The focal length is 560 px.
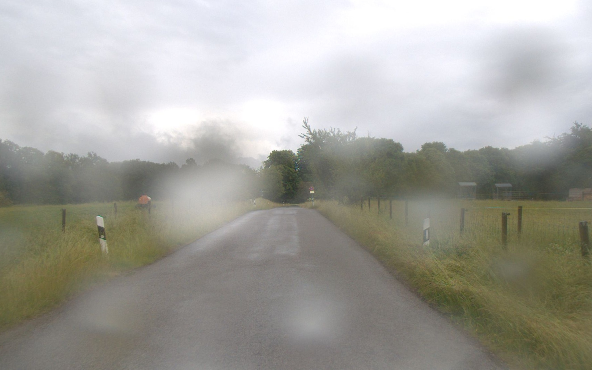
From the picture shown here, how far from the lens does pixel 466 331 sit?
6780 millimetres

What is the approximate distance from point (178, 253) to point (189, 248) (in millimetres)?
1029

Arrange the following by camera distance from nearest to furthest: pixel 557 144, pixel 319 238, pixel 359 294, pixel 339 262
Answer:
pixel 359 294, pixel 339 262, pixel 319 238, pixel 557 144

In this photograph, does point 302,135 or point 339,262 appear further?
point 302,135

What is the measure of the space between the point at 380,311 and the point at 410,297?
47.7 inches

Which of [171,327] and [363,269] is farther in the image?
[363,269]

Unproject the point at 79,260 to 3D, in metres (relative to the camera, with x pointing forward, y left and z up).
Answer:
(8.80, 3.37, -1.12)

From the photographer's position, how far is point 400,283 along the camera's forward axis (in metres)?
9.67

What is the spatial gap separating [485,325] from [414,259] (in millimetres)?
3633

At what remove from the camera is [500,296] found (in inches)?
255

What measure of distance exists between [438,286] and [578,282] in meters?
1.77

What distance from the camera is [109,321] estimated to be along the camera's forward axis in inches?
271

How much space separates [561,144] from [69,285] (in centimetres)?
7313

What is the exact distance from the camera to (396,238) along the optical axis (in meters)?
13.0

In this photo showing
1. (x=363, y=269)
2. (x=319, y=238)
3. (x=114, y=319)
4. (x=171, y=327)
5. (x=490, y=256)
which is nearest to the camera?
(x=171, y=327)

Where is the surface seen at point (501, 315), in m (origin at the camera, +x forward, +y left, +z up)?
(5.72, -2.11, -1.28)

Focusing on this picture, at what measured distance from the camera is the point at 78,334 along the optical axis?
6.22 meters

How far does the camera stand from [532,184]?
74304mm

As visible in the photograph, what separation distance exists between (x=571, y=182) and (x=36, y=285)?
69.5 meters

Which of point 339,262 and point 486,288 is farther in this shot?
point 339,262

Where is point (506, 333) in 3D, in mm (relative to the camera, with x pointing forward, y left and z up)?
(6214, -2355, -1578)

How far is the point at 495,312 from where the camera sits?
6.65m

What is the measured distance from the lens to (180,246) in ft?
52.9
